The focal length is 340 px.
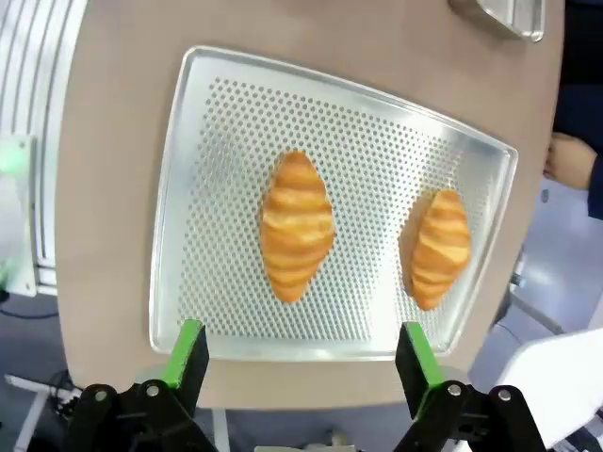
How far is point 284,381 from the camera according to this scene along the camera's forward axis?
405mm

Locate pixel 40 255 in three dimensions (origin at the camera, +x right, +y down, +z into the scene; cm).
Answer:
(-39.4, 3.4, 40.6)

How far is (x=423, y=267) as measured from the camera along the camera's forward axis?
36.3 centimetres

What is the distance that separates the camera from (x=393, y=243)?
380 mm

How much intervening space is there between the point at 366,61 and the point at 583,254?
265.1 centimetres

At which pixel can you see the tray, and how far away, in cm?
(227, 123), 29.5 cm

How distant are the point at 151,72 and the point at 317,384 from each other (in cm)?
40.9

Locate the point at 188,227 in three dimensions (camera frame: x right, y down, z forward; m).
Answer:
(-0.109, -0.005, 0.316)

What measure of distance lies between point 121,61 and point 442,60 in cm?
33.1

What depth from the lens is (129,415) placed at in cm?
8.0

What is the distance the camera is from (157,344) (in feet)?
1.101

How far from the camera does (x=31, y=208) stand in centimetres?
37.8

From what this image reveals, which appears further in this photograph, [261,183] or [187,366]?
[261,183]

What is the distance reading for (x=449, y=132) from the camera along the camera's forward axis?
0.353m

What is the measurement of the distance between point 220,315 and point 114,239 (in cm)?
13.7

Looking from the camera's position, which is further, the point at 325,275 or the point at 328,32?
the point at 325,275

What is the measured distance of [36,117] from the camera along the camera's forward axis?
0.348m

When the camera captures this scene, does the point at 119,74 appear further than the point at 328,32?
No
